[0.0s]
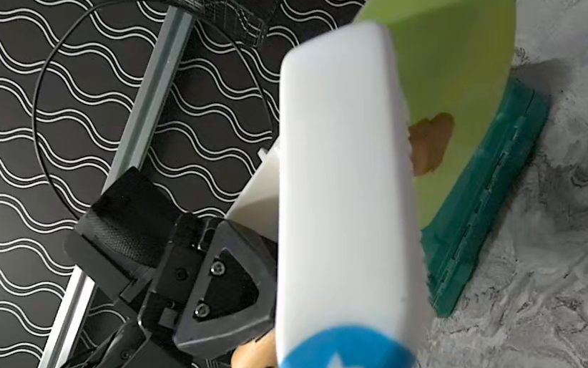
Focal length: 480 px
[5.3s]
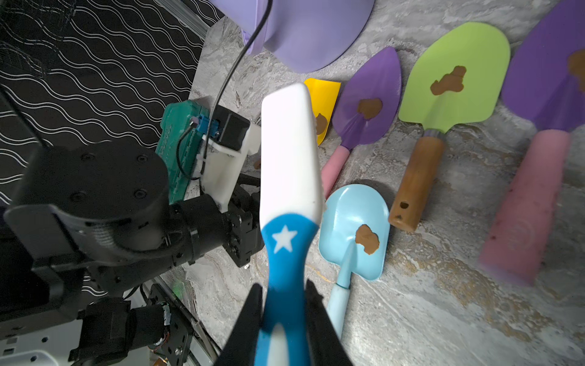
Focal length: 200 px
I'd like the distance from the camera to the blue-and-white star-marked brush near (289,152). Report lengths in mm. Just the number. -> 114
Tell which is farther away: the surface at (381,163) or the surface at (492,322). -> surface at (381,163)
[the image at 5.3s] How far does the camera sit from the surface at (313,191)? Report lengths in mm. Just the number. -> 101
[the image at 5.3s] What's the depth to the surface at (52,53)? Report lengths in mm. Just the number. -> 477
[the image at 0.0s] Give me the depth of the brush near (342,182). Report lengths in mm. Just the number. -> 114
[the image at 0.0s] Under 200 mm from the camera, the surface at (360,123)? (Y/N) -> Y.
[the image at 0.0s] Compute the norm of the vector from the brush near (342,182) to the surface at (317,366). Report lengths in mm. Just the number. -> 41
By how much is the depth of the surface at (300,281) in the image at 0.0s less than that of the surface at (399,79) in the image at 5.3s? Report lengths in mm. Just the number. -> 115
